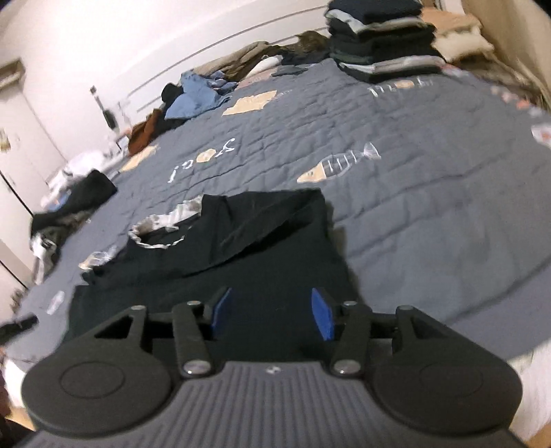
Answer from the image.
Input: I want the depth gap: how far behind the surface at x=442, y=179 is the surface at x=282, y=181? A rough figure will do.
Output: Approximately 14 centimeters
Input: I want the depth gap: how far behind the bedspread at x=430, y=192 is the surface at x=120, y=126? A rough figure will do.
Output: Approximately 156 centimeters
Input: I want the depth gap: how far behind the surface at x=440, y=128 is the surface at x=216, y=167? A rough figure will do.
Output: Approximately 21 centimeters
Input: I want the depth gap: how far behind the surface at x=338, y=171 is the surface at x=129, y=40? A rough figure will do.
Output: Approximately 94 centimeters
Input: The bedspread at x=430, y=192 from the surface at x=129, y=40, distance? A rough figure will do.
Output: Approximately 215 centimeters
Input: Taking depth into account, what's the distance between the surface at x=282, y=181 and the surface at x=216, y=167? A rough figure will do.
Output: Approximately 21 centimeters
